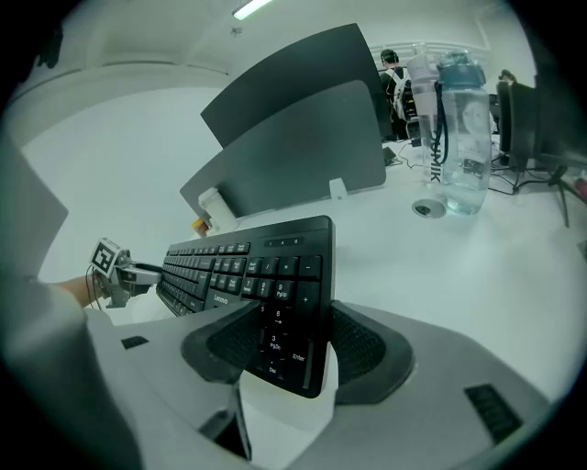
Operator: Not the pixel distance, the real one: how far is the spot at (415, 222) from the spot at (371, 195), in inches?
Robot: Estimated: 5.8 inches.
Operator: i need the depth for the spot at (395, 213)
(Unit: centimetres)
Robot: Roughly 24.7 centimetres from the viewpoint.
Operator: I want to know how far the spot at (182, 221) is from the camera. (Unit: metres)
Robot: Its depth is about 0.773 metres.
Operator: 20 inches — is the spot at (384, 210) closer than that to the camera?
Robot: yes
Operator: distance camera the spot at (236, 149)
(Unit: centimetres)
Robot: Approximately 35.7 centimetres.
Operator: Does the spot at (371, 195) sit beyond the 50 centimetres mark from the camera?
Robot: no
